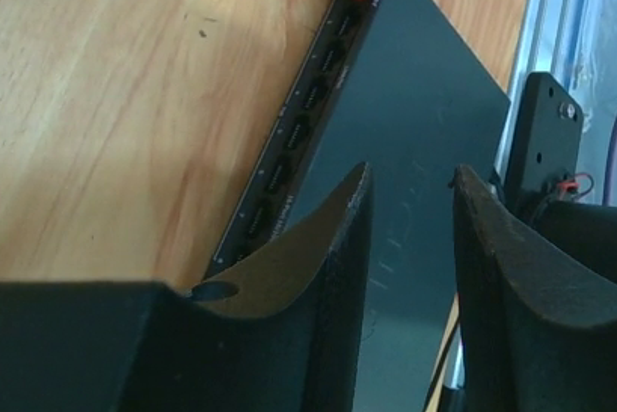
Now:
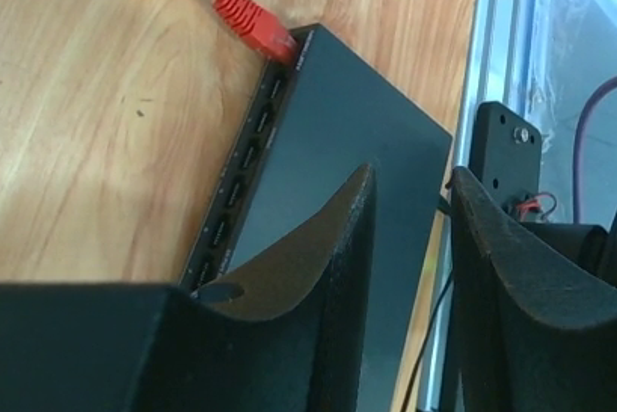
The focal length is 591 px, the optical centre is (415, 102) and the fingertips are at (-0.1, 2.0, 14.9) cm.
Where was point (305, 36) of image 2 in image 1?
out of view
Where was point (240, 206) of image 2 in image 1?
[304, 149]
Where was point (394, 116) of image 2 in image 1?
[458, 71]
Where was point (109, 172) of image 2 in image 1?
[165, 95]
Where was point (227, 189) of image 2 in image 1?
[286, 130]
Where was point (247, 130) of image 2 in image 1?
[310, 67]
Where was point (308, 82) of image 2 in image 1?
[380, 21]
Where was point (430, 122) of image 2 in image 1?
[491, 82]
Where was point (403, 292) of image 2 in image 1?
[447, 263]
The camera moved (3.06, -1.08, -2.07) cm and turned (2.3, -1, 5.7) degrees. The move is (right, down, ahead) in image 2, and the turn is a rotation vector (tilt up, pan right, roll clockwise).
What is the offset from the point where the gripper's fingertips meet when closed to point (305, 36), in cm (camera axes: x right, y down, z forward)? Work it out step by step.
In image 1: out of view, so can't triangulate
Depth ≈ 22.7 cm
Right of the camera = (x − centre x) × depth / focal length = (305 − 415) × 22.7 / 591 = -4.2 cm
Down from the camera = (y − centre y) × depth / focal length = (36 − 102) × 22.7 / 591 = -2.5 cm
Offset = (right, down, depth) − fingertips = (-4.2, -2.5, 22.7) − (-0.1, 2.0, 14.9) = (-4.1, -4.5, 7.8) cm
Would closing now pinch that exact spot? no
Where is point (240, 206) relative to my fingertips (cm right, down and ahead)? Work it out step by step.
In image 1: (304, 149)
Lens distortion: small
Corrected for the turn = (304, 149) rotated by (-2.3, 1, -5.7) degrees = (321, 183)
Parallax in x = 321 − 240 = 81 px
Pixels from centre = 321 − 415 = -94 px
Depth = (focal length × move right − pixels from centre × move ahead) / parallax = (591 × 3.06 − (-94) × (-2.07)) / 81 = (1808.46 − 194.58) / 81 = 1613.88 / 81 = 19.9 cm
Right of the camera = (x − centre x) × depth / focal length = (240 − 415) × 19.9 / 591 = -5.9 cm
Down from the camera = (y − centre y) × depth / focal length = (206 − 102) × 19.9 / 591 = 3.5 cm
Offset = (right, down, depth) − fingertips = (-5.9, 3.5, 19.9) − (-0.1, 2.0, 14.9) = (-5.8, 1.5, 5.0) cm
Would closing now pinch that exact spot? no
